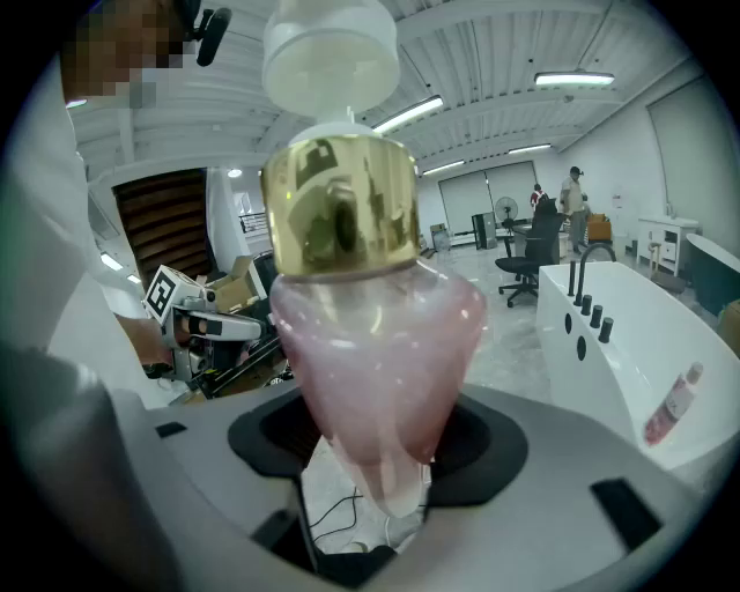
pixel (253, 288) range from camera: 200.0 centimeters
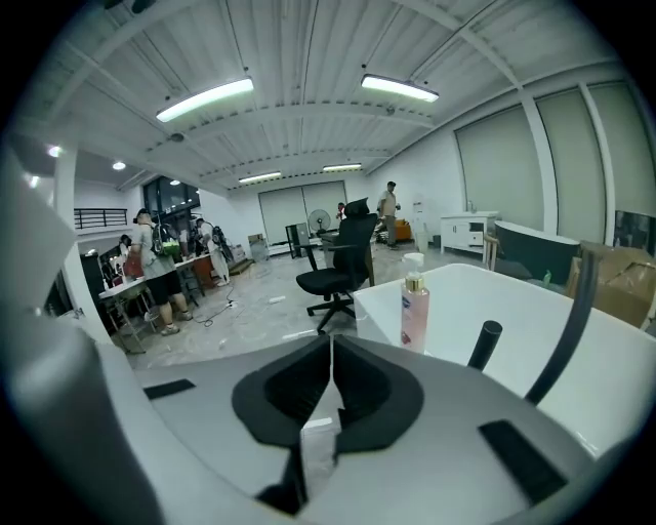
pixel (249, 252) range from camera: 535.6 centimeters
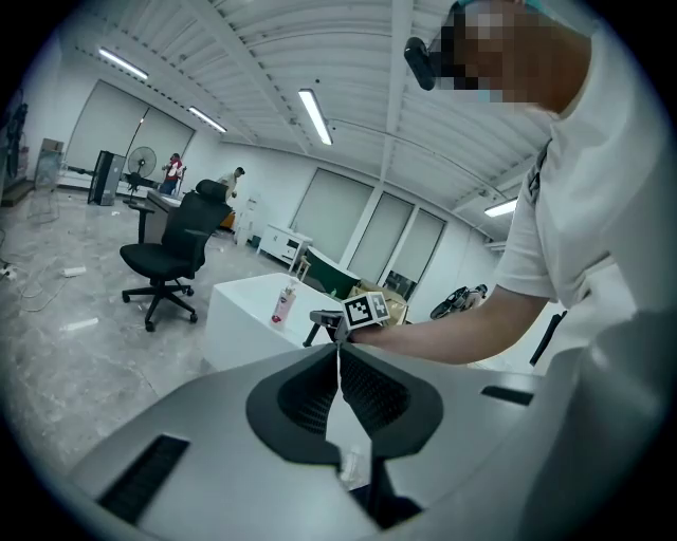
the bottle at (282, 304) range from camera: 63.8 centimeters
